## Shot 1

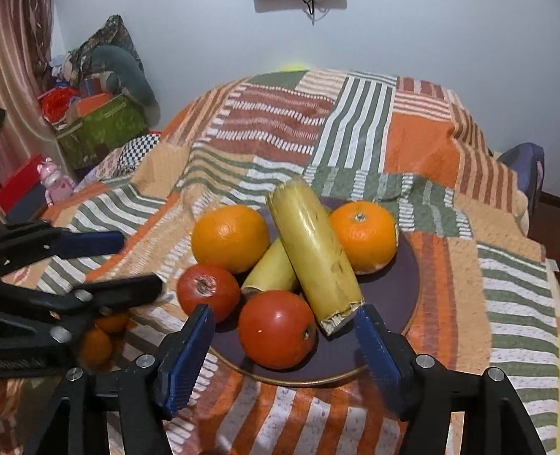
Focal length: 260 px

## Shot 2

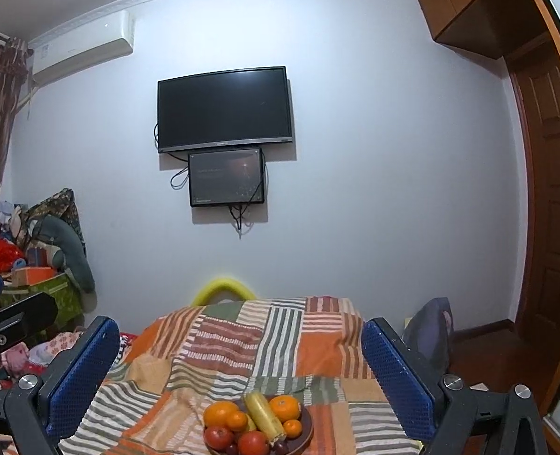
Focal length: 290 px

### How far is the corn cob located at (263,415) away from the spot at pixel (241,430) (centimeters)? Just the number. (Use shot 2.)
4.6

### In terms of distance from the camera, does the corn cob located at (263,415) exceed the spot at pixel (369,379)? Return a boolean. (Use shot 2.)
false

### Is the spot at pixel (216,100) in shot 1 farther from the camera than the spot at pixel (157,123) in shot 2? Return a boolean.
false

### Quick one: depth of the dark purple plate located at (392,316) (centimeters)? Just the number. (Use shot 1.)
16.6

